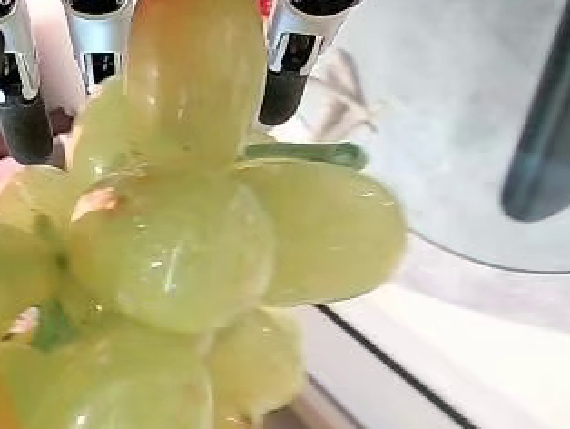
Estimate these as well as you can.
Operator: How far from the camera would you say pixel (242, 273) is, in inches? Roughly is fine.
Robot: 3 in.
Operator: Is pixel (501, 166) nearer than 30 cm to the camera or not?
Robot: No.
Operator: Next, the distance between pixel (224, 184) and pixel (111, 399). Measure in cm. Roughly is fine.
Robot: 3 cm.
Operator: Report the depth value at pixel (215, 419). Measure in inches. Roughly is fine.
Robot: 3 in.
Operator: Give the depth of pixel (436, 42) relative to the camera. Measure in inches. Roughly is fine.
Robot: 28 in.
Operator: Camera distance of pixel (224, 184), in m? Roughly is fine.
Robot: 0.08 m.
